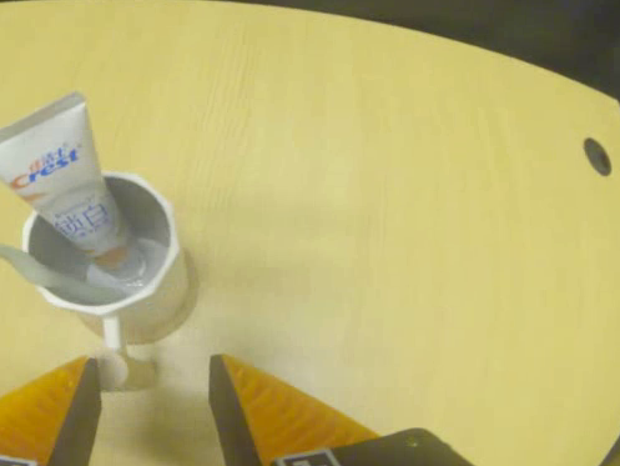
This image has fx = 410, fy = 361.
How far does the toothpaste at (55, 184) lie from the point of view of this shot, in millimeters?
~127 millimeters
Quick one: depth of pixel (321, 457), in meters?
~0.082 meters
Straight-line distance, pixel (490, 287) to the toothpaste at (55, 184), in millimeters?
~318 millimeters
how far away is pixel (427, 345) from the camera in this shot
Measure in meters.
~0.281 meters
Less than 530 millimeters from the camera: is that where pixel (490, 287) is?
yes
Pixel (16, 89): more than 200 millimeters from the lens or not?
yes
